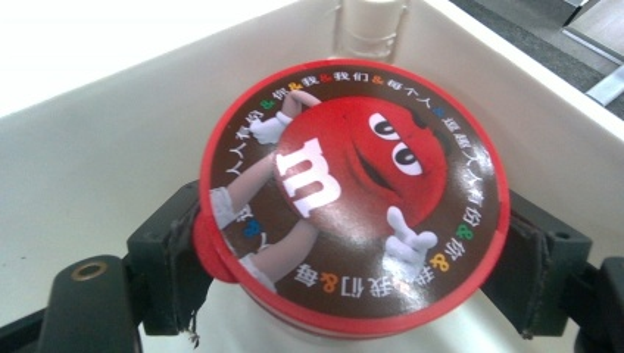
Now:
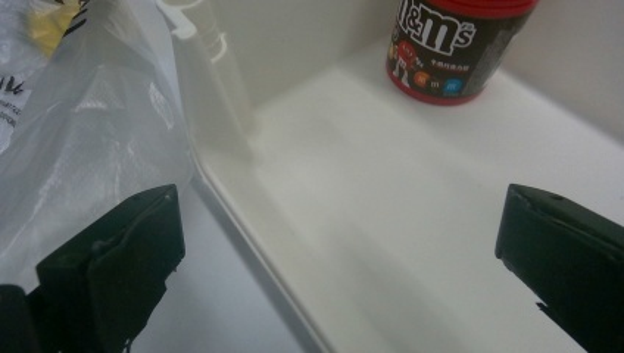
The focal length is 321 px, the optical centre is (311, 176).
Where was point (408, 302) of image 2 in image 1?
out of view
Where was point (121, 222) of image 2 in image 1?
on the gripper
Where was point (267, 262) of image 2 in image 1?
out of view
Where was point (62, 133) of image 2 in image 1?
out of view
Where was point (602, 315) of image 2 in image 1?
on the gripper
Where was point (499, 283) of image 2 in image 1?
out of view
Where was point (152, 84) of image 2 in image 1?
out of view
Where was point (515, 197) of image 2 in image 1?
on the gripper
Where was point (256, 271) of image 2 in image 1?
out of view
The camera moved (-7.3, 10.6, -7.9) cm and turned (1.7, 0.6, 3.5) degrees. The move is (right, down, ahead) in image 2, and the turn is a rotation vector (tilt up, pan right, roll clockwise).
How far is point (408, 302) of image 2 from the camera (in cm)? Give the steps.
In image 1: out of view, so can't triangulate
Estimated depth ≈ 13.8 cm
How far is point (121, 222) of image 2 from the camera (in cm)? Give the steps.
In image 1: it moves with the camera, so can't triangulate
Estimated depth ≈ 6.6 cm
